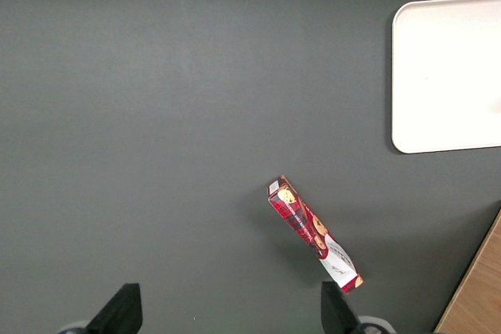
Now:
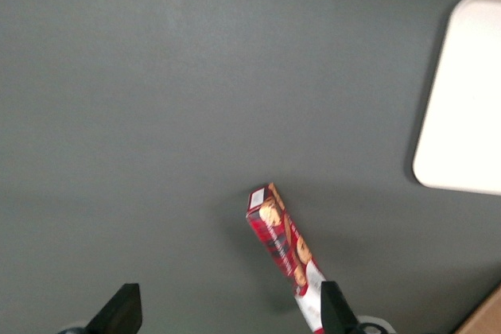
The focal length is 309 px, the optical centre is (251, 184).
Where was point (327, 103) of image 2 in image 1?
[313, 104]
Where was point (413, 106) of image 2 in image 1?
[381, 94]
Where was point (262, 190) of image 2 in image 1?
[276, 181]
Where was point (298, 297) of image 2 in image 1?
[322, 258]
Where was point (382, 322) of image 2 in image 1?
[400, 278]
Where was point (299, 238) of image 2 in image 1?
[314, 216]
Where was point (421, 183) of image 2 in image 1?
[403, 152]
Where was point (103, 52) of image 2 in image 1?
[137, 98]
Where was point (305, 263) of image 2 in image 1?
[323, 235]
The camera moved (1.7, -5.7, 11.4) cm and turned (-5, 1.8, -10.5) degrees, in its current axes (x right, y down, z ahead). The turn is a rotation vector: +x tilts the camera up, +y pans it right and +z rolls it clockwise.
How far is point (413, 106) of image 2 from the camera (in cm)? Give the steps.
In image 1: (381, 94)
Lens distortion: small
Corrected for the turn = (381, 94) rotated by (5, -1.8, 10.5) degrees = (390, 91)
Shift in x = 390 − 413 = -23 px
Pixels from centre = 390 − 251 = 139 px
Depth = (focal length × move right − pixels from centre × move ahead) ÷ shift = (309 × 1.7 − 139 × 11.4) ÷ (-23) = (525.3 − 1584.6) ÷ (-23) = -1059.3 ÷ (-23) = 46.1 cm
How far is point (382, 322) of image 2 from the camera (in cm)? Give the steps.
In image 1: (400, 278)
Lens distortion: small
Corrected for the turn = (400, 278) rotated by (5, -1.8, 10.5) degrees = (368, 272)
Shift in y = 272 − 322 = -50 px
Pixels from centre = 272 − 184 = 88 px
Depth = (focal length × move down − pixels from centre × move ahead) ÷ shift = (309 × (-5.7) − 88 × 11.4) ÷ (-50) = (-1761.3 − 1003.2) ÷ (-50) = -2764.5 ÷ (-50) = 55.3 cm
